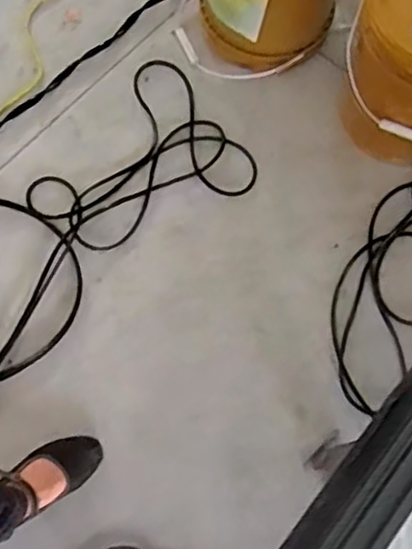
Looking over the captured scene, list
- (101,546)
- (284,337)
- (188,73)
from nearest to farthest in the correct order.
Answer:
(101,546), (284,337), (188,73)

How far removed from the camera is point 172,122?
1.445 metres

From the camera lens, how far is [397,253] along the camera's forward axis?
1374 millimetres

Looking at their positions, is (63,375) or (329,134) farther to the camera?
(329,134)

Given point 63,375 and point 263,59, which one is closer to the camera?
point 63,375

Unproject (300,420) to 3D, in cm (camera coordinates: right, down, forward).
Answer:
(17.5, 27.2, 127.0)

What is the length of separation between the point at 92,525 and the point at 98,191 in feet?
2.115

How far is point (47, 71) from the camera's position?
147.0 cm

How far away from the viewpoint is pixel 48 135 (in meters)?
1.427

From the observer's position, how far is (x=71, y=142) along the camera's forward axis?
1.420m

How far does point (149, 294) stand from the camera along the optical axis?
4.410 feet

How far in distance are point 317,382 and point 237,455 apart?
20.4cm

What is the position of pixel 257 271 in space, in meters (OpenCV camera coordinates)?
(0.105, -0.008, 1.363)

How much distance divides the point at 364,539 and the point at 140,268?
0.955 meters

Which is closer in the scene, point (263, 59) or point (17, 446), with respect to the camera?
point (17, 446)

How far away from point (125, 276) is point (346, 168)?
1.735ft

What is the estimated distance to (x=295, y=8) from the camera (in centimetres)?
131.9

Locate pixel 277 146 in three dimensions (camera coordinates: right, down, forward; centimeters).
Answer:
(15.6, -28.0, 143.6)

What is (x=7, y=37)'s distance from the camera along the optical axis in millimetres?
1478

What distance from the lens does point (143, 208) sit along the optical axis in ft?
4.531

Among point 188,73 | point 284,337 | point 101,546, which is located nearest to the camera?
point 101,546

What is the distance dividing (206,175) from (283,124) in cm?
20.9

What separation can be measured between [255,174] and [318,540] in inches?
40.09
